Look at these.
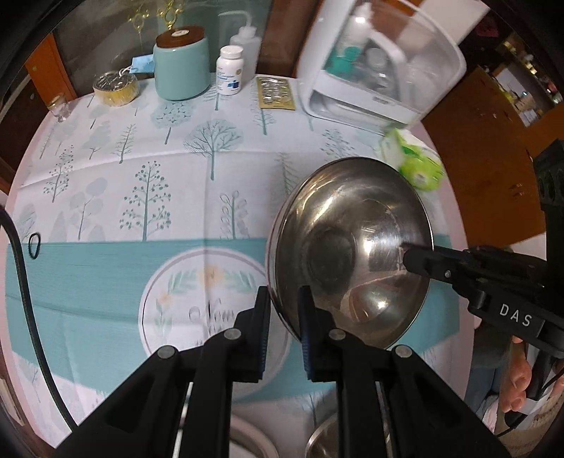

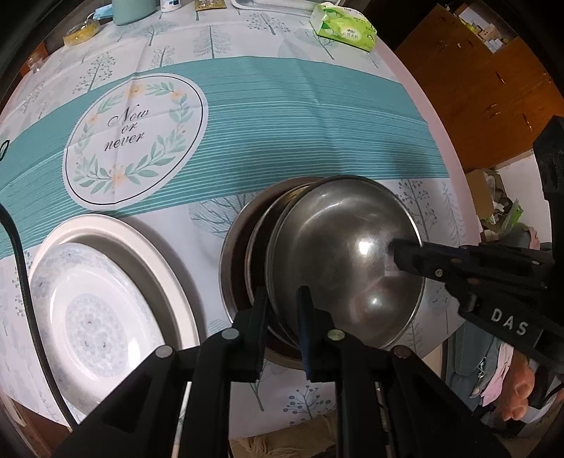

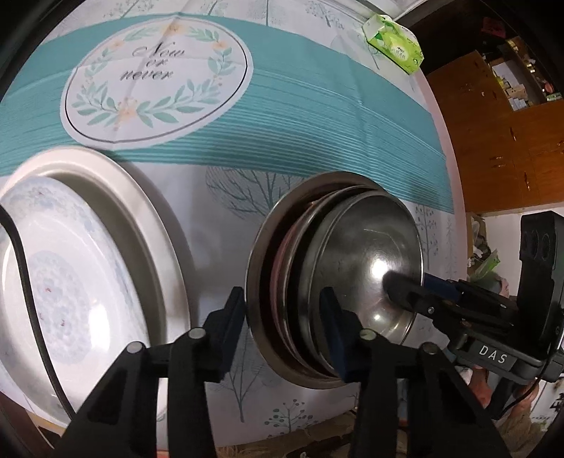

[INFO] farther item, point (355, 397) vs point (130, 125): point (355, 397)
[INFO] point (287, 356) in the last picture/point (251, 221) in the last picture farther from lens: point (251, 221) in the last picture
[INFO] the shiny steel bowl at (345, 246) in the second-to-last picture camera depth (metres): 0.134
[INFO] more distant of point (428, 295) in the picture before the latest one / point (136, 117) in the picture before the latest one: point (428, 295) in the picture before the latest one
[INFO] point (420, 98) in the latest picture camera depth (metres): 0.320
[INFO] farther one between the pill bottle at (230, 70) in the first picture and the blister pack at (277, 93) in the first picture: blister pack
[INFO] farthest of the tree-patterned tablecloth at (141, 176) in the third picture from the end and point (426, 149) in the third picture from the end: point (426, 149) in the third picture from the end
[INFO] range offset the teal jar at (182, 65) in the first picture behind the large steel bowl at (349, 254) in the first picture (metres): 0.104
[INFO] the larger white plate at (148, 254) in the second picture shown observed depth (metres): 0.155
